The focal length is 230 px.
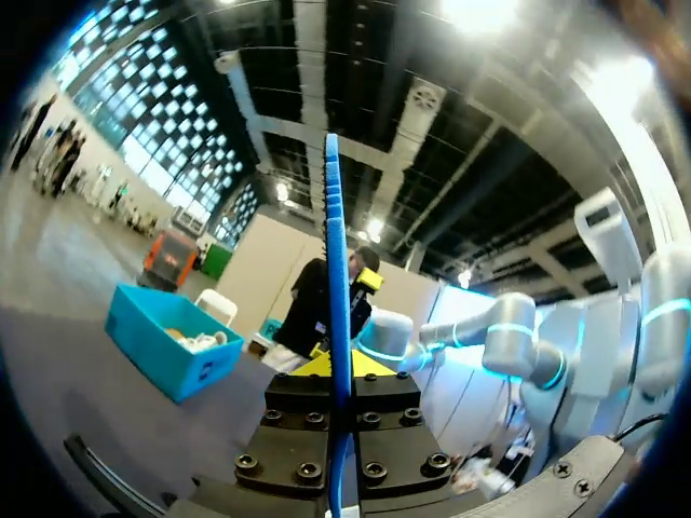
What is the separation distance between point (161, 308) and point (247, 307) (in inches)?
79.03

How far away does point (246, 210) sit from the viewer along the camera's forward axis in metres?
8.133

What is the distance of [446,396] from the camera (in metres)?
1.988

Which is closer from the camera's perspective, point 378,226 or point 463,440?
point 463,440

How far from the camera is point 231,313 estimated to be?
2014 mm

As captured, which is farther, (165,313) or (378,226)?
(378,226)

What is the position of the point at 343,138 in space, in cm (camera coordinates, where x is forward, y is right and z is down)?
(552.9, 0.8, -340.7)

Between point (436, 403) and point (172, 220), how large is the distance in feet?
14.684

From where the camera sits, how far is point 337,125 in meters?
5.368

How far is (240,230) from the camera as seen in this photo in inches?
318.86

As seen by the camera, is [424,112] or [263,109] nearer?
[424,112]

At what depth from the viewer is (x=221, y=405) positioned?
1.432ft

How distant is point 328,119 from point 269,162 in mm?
3181

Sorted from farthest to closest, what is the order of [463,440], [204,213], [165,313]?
[204,213] > [463,440] > [165,313]

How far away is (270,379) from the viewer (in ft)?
2.658

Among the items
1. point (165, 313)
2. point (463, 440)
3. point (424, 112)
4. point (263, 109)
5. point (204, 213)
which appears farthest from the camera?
point (204, 213)

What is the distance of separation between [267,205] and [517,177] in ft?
27.459

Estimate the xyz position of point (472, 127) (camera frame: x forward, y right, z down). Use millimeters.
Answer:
(3922, 2946, -3124)

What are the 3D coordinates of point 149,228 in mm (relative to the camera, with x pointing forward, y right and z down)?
(4839, -5694, -1060)

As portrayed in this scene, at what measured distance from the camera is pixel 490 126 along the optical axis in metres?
3.559

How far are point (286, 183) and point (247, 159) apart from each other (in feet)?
6.104

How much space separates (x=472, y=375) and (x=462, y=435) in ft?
2.590

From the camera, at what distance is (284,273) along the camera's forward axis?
256.6 cm
